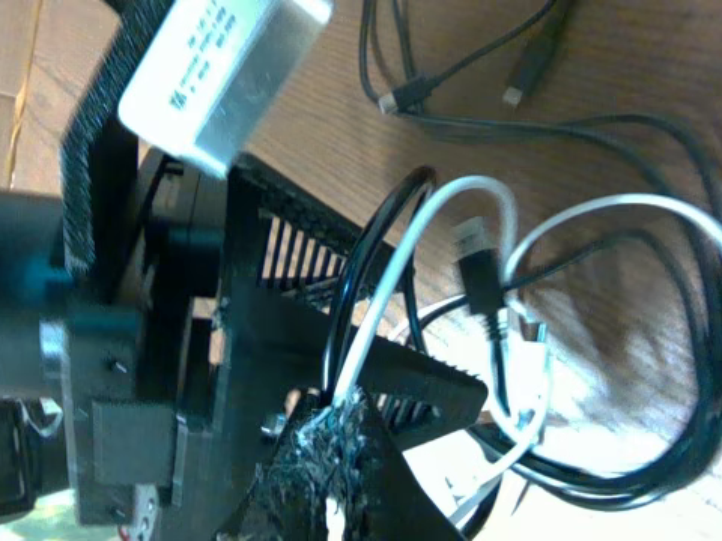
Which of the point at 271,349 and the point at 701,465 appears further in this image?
the point at 701,465

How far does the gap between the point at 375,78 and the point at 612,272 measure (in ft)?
0.505

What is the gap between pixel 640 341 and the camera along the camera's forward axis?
7.07 inches

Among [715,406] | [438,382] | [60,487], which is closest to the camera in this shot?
[438,382]

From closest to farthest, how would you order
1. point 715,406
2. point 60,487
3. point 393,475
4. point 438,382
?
point 393,475 < point 438,382 < point 715,406 < point 60,487

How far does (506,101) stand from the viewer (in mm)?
214

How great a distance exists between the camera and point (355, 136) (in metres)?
0.269

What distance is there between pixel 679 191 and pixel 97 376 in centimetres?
18.5

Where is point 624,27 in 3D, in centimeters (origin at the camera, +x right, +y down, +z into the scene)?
(9.6, -8.9, 18.5)

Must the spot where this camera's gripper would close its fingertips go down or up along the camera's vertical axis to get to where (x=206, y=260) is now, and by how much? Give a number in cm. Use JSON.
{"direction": "up", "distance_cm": 3.7}

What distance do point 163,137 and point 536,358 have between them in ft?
0.436

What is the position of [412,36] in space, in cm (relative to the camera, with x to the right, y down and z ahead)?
(2.6, -11.8, 24.6)

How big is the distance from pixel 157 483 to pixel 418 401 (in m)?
0.063

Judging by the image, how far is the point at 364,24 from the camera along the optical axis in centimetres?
26.7

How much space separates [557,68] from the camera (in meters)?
0.201

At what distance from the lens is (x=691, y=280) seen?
17.0cm

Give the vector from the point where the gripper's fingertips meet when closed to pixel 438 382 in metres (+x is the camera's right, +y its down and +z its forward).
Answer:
(0.027, -0.007, 0.029)

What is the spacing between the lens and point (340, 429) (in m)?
0.077

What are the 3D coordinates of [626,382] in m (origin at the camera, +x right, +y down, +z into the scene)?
(0.095, 0.040, 0.182)

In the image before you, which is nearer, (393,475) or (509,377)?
(393,475)

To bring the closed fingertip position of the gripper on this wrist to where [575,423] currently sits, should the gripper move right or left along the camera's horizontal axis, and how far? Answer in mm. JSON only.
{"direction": "right", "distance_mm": 89}

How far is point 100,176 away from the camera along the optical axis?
95 millimetres

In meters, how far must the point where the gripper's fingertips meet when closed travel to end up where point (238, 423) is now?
0.018

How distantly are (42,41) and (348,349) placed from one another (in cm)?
81.1

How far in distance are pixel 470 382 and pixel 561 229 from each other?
95mm

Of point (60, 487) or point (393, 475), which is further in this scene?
point (60, 487)

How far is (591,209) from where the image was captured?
0.191m
